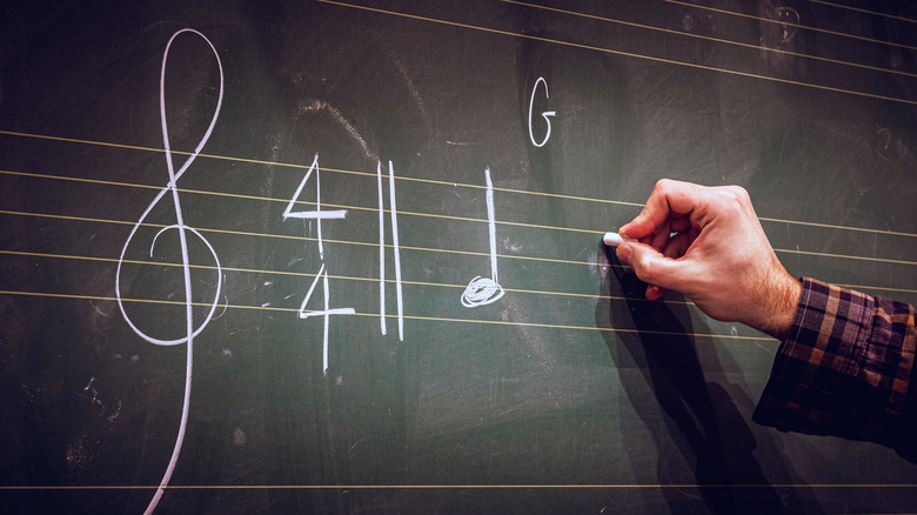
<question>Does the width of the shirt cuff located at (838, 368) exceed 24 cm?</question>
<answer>nope</answer>
